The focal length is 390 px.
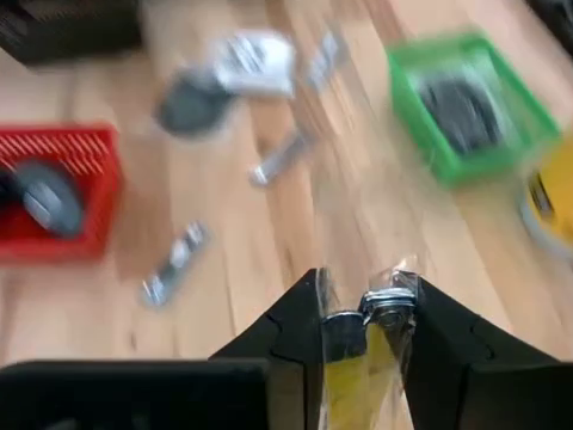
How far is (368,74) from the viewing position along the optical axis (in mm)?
445

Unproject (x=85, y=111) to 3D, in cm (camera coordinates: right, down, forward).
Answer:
(-20.9, -10.8, 42.5)

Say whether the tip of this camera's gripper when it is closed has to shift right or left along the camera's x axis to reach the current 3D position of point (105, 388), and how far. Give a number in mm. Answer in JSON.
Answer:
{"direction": "left", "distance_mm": 38}

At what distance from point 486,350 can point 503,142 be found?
0.350 m

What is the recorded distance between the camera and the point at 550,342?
0.291 m

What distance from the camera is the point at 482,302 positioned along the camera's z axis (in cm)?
31.0

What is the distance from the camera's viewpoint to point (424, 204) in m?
0.357

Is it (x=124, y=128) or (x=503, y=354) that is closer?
(x=503, y=354)

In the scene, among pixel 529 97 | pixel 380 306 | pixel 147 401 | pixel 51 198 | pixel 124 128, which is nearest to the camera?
pixel 147 401

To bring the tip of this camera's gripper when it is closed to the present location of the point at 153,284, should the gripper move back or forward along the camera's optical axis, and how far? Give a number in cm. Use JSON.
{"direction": "forward", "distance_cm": 21.2}

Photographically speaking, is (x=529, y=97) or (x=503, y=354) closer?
(x=503, y=354)

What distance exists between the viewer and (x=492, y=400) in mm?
50

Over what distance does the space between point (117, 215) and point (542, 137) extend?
39.3 centimetres

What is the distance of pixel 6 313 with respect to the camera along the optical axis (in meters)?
0.323

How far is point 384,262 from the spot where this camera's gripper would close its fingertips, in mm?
234

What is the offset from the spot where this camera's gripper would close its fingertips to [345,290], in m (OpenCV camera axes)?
(0.029, 0.044, 0.212)

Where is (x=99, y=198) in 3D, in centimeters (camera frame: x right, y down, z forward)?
(-14.2, -1.2, 31.1)

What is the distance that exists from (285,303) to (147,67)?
44.8 centimetres

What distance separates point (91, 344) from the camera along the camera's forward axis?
1.011 ft

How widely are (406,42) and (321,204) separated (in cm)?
26.1

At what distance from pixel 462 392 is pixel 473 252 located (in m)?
0.307

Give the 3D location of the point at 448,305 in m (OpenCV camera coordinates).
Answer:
(0.034, 0.019, 0.078)

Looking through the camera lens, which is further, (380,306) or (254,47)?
(254,47)

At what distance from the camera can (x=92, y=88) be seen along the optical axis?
17.39 inches

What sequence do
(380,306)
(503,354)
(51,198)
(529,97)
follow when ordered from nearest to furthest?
1. (503,354)
2. (380,306)
3. (51,198)
4. (529,97)

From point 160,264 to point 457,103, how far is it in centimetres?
30.9

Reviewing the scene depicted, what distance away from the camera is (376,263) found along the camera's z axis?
331mm
